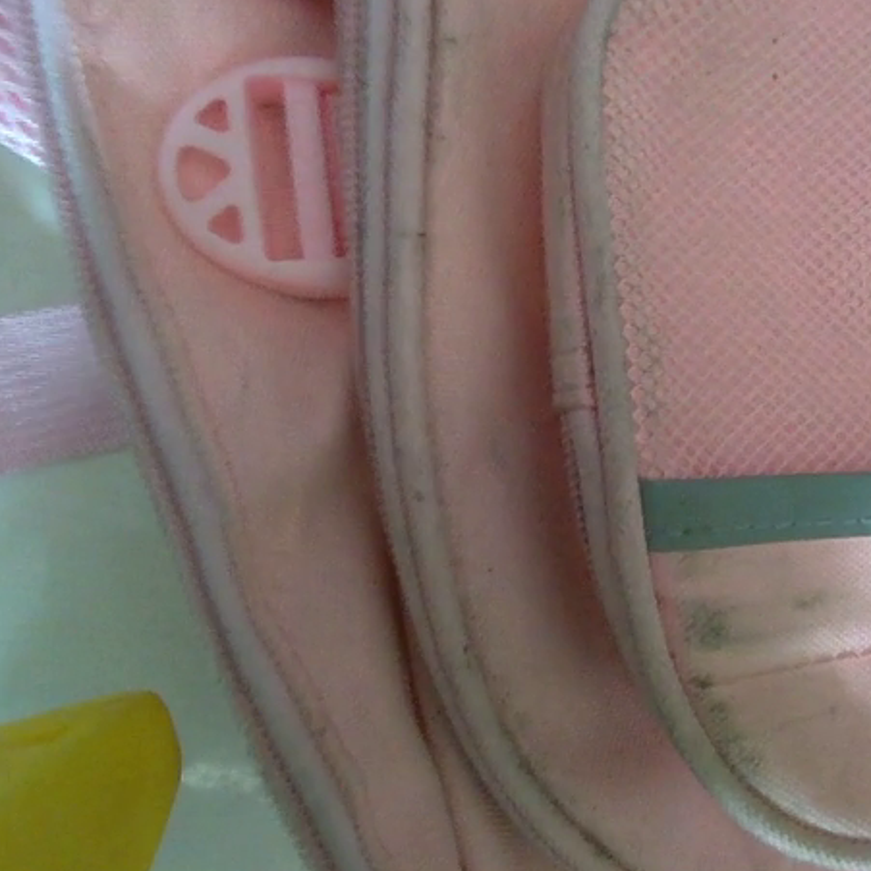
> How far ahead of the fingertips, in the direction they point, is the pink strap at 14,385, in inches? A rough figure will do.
Still 2 inches.
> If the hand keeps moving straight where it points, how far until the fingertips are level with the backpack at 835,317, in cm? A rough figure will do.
Around 4 centimetres to go.
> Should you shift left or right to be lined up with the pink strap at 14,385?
The pink strap at 14,385? left.
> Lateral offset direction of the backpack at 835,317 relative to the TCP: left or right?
Right for the backpack at 835,317.
